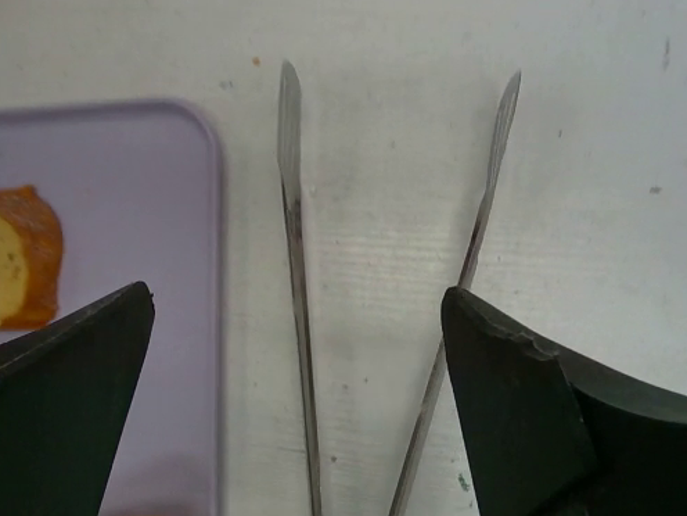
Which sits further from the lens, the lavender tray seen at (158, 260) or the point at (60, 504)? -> the lavender tray seen at (158, 260)
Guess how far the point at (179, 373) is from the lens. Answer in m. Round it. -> 0.28 m
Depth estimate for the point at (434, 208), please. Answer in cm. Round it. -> 27 cm
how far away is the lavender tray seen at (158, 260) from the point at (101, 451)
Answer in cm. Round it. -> 17 cm
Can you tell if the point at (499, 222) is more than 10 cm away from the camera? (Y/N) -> Y
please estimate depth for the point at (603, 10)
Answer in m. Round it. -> 0.27 m
